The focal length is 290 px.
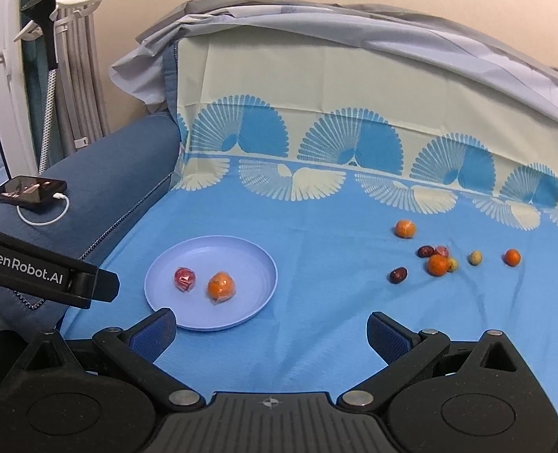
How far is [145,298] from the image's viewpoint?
40.6 centimetres

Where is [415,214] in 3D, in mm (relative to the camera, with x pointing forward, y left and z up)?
(609, -303, 29)

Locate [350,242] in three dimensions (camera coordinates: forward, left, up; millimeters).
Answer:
(533, -131, -29)

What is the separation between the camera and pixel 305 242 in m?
0.54

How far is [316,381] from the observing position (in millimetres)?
302

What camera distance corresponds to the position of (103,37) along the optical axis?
829 millimetres

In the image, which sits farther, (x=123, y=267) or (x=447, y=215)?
(x=447, y=215)

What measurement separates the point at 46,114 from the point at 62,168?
38.1cm

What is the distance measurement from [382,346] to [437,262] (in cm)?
40.4

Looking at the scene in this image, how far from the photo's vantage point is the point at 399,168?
73.1 centimetres

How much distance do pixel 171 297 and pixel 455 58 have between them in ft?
2.77

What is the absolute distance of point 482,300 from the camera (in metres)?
0.39

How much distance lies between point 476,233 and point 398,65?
45.0cm

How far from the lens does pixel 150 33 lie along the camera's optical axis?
2.149ft

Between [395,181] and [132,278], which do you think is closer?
[132,278]

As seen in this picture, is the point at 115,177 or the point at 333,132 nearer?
the point at 115,177

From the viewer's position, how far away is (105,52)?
866 millimetres

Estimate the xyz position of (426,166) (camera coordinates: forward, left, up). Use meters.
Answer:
(0.715, -0.397, 0.166)

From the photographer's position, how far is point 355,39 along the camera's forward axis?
612 mm

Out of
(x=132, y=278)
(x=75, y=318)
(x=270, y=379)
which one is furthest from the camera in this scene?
(x=132, y=278)

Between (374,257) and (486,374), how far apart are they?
0.46m

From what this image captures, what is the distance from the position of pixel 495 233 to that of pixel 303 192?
47.2cm

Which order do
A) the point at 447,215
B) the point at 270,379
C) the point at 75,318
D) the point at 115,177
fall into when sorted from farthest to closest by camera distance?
the point at 447,215 → the point at 115,177 → the point at 75,318 → the point at 270,379
